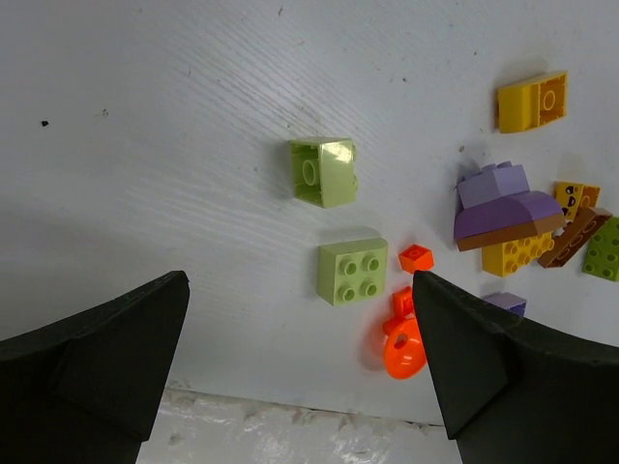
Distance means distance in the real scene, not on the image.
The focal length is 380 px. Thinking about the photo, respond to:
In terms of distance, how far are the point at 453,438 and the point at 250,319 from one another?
131mm

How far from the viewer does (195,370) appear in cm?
20.7

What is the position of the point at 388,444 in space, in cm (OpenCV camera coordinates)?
(6.2, 16.9, 30.7)

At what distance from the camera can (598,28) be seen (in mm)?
306

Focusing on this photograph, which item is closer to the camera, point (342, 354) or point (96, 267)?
point (96, 267)

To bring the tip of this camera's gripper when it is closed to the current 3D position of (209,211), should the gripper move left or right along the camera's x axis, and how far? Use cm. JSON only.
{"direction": "left", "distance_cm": 4.5}

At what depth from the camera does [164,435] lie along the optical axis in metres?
0.205

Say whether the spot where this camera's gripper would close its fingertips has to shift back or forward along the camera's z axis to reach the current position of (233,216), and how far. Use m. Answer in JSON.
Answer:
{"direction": "forward", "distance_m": 0.045}

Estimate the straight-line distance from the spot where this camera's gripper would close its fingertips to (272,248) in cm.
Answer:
6.4

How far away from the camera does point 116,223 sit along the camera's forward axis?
0.553 feet

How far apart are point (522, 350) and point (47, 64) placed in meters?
0.181

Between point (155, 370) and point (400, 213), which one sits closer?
point (155, 370)

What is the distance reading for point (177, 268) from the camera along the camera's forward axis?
7.38 inches

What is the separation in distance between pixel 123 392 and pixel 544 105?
11.88 inches

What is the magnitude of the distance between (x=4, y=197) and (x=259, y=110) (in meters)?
0.113

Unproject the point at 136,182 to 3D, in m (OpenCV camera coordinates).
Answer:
(-0.078, -0.025, 0.168)

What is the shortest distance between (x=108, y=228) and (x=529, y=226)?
0.233m

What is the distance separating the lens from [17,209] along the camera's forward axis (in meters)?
0.149

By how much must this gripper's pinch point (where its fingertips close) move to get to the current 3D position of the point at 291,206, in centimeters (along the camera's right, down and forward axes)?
(-0.6, -3.3, 6.0)

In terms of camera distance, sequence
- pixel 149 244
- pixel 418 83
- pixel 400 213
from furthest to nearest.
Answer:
pixel 400 213 > pixel 418 83 > pixel 149 244

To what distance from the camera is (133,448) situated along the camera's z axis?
0.107 m

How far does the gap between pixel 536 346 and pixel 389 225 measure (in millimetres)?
179

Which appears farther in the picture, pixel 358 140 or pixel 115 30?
pixel 358 140

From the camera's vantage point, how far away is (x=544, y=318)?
0.386 metres

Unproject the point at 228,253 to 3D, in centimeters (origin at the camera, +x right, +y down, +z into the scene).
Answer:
(-4.4, 0.9, 19.9)

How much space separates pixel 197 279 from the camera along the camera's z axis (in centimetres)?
19.4

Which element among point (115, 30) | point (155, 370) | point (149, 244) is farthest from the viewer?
point (149, 244)
